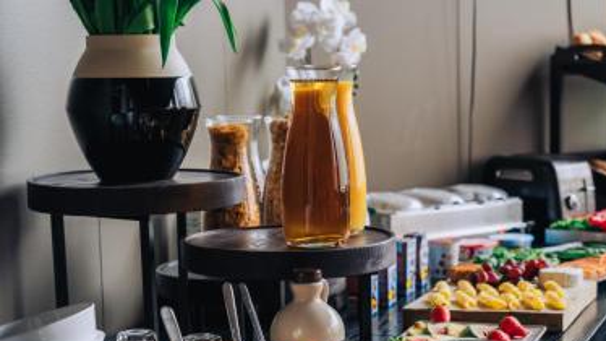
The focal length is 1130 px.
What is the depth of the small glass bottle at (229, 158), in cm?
228.9
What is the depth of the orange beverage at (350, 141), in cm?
196.4
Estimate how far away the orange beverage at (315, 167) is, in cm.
177.1
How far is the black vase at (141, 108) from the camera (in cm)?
181.4
